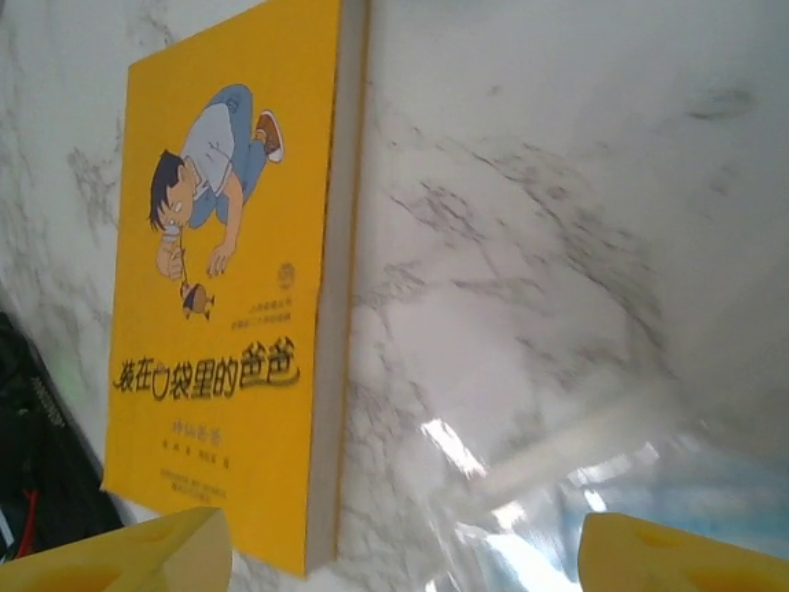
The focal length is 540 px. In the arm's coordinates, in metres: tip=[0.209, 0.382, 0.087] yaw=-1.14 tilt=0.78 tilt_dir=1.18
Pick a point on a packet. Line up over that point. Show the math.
Packet: at (649, 503)
Going straight down, the gripper lands at: (549, 473)
Offset right in the picture: about 0.026 m
Offset up in the picture: about -0.005 m
Picture right, in the arm's axes = (cos(yaw), sin(yaw)) = (cos(-1.14), sin(-1.14)) = (0.418, -0.909)
Picture up, in the arm's axes = (-sin(yaw), cos(yaw)) = (0.909, 0.418)
Move = offset right * picture right + offset up * picture up = 0.026 * (0.418, -0.909) + (-0.005) * (0.909, 0.418) = (0.006, -0.026) m
Goal = tip + move = (0.209, 0.382) + (0.006, -0.026) = (0.215, 0.356) m
Length of the move = sqrt(0.006^2 + (-0.026)^2) = 0.027 m
Already lined up (within 0.02 m)? 0.027 >= 0.02, so no
